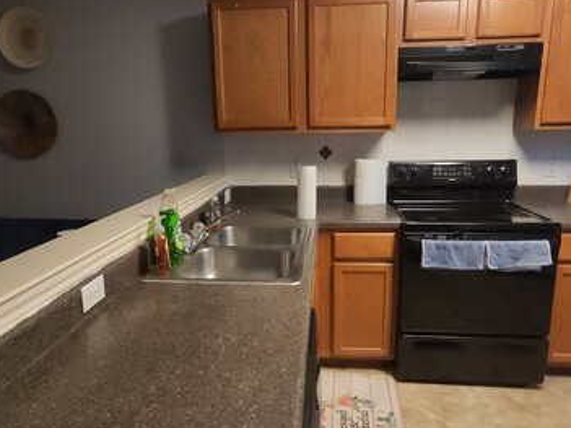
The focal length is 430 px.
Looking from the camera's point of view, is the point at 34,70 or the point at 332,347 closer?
the point at 332,347

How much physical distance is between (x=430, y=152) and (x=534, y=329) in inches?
46.3

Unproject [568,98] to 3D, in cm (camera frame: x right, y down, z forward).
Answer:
(152, -62, 235)

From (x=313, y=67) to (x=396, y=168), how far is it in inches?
31.2

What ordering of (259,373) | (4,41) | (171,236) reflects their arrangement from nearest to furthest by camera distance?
(259,373), (171,236), (4,41)

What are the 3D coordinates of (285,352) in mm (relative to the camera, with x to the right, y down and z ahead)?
(0, 315, 981)

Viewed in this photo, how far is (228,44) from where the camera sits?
2.41m

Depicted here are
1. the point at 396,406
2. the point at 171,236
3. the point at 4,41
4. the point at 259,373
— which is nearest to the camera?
the point at 259,373

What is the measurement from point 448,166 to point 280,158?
1043mm

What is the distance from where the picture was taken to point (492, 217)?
2.35m

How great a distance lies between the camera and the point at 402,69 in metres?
2.35

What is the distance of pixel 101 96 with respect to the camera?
2.90 meters

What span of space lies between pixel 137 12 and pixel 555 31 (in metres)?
2.41

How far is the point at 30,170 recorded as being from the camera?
9.93ft

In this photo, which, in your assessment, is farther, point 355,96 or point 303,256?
point 355,96

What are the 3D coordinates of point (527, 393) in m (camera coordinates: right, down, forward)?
(1.27, 0.94, 2.25)

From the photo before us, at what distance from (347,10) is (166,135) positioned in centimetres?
138

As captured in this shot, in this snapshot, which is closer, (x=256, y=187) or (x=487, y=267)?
(x=487, y=267)

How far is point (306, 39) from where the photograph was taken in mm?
2390

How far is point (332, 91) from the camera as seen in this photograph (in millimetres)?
2441

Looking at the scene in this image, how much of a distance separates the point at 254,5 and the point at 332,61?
51cm

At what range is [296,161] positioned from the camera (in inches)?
112

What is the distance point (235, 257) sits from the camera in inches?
72.5
